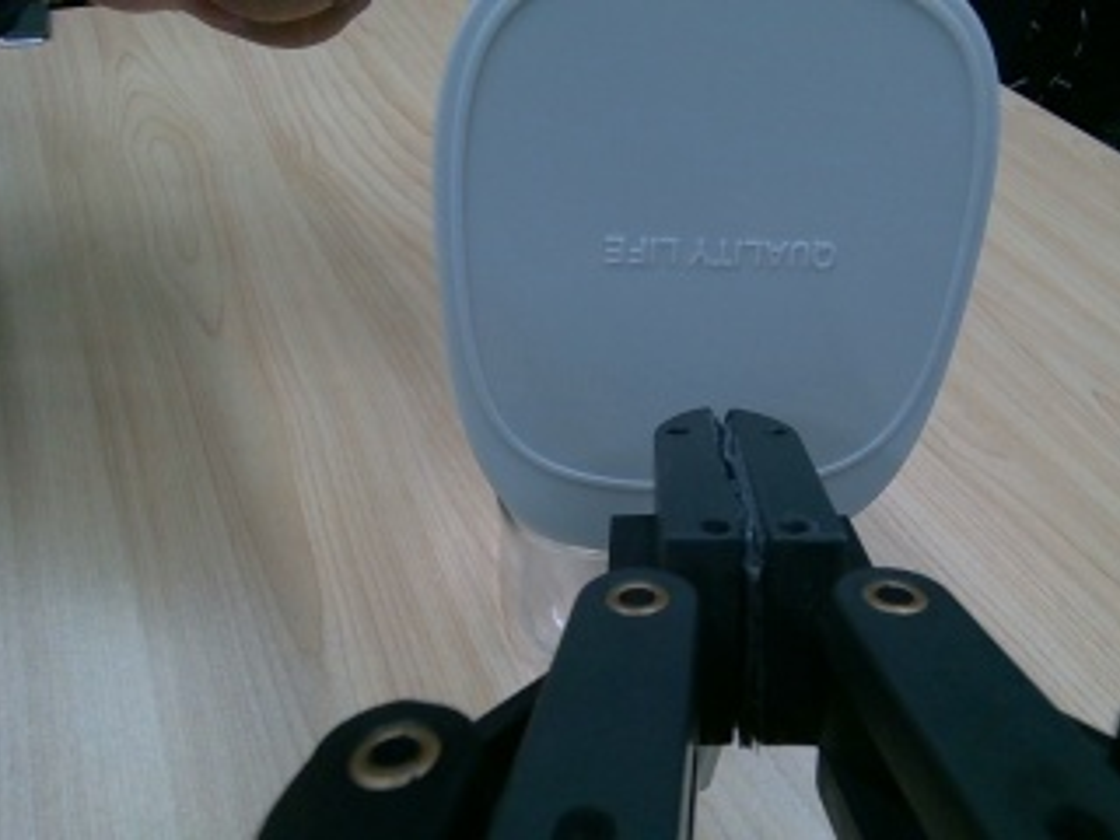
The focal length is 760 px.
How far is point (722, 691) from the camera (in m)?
0.081
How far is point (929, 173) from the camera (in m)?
0.100
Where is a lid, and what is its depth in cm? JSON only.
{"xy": [715, 159], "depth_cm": 9.6}
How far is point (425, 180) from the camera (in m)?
0.362
